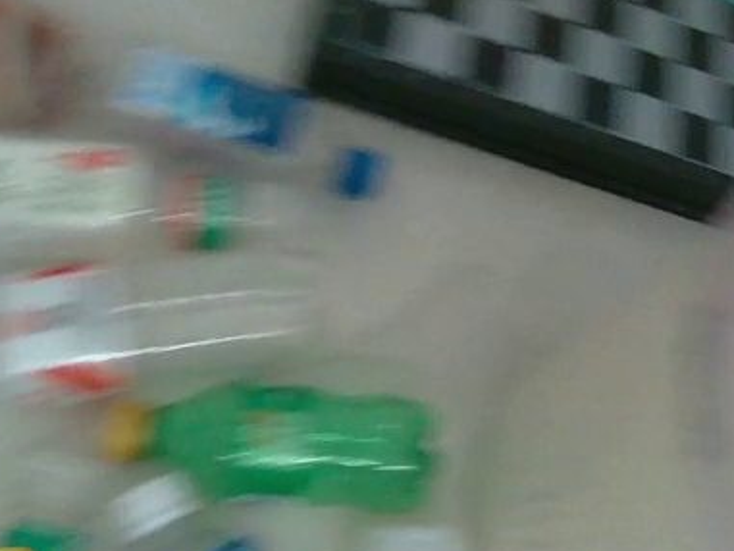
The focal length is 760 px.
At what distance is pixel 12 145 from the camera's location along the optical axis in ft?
1.23

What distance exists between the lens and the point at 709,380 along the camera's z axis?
21.5 cm

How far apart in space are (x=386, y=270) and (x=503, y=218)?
0.307ft

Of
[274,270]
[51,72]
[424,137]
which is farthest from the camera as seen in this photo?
[424,137]

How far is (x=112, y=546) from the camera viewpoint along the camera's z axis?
37.6 centimetres

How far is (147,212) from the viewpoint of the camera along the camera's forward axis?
396 millimetres

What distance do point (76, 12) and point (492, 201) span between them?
28.6 centimetres

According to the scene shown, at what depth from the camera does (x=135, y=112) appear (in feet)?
1.35

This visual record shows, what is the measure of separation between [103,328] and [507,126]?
0.28m

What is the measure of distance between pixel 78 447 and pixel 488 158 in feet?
1.02

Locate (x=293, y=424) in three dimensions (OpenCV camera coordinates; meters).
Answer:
(-0.034, 0.071, 0.362)

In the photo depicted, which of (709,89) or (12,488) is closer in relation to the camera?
(12,488)

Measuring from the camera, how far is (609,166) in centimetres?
50.7

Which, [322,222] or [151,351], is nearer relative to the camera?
[151,351]

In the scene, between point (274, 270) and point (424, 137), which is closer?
point (274, 270)

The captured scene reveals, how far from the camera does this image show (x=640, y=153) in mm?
501

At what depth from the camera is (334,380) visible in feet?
1.42

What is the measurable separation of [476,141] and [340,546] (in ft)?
0.90

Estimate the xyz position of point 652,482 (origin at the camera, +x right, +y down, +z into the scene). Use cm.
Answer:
(9.5, 6.9, 24.4)

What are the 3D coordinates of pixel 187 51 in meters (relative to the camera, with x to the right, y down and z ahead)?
(-0.112, -0.141, 0.490)

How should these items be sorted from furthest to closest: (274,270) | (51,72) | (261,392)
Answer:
(274,270), (51,72), (261,392)

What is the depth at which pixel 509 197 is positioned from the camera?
20.06 inches

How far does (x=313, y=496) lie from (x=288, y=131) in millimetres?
195
